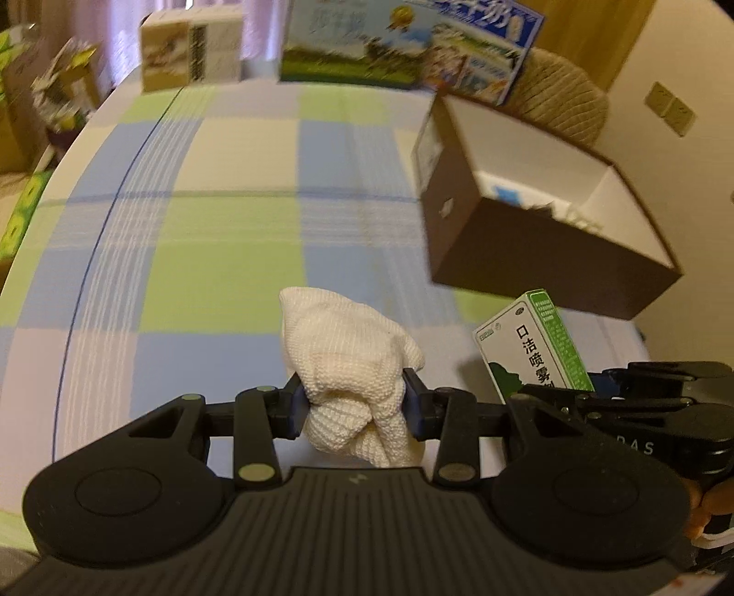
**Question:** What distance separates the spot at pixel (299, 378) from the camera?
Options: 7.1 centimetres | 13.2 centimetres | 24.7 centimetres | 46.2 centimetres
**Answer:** 13.2 centimetres

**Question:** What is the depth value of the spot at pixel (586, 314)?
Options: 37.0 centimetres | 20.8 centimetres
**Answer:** 37.0 centimetres

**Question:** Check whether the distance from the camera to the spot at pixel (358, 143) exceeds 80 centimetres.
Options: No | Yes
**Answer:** No

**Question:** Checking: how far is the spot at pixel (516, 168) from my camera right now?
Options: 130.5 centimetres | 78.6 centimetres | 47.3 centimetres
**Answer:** 47.3 centimetres

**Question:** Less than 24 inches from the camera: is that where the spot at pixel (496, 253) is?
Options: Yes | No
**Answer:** Yes

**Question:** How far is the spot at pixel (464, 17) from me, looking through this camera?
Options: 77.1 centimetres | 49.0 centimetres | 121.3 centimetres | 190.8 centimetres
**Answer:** 49.0 centimetres

